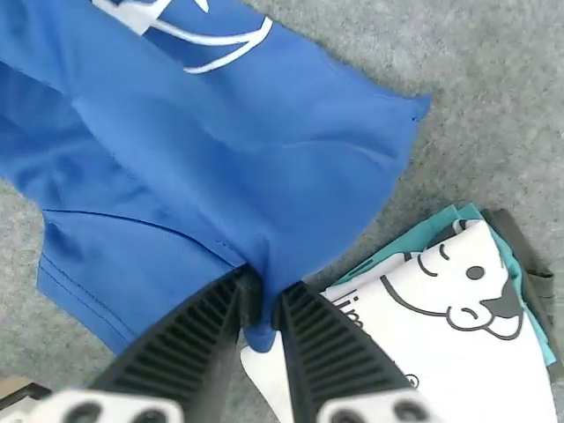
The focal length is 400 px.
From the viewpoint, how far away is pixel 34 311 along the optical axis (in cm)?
25.2

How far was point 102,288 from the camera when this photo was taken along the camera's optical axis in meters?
0.231

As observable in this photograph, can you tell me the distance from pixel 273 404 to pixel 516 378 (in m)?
0.153

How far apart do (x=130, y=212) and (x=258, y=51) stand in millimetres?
115

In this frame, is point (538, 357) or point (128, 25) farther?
point (538, 357)

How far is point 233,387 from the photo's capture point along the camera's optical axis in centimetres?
28.6

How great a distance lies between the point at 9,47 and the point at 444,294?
269 mm

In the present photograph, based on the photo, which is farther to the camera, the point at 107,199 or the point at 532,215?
the point at 532,215

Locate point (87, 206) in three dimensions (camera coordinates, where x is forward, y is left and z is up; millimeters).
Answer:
(221, 112, 3)

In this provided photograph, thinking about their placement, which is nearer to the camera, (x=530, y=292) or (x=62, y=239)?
(x=62, y=239)

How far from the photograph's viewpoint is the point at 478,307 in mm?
243

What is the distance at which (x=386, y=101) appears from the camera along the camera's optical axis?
0.233 m

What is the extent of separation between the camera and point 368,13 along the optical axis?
9.61 inches

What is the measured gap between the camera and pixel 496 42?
26.1cm

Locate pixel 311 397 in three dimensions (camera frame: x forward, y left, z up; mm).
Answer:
(81, -4, -38)

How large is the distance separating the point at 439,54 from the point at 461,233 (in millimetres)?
117

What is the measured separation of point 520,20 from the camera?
0.261m

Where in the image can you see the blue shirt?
[221, 150]
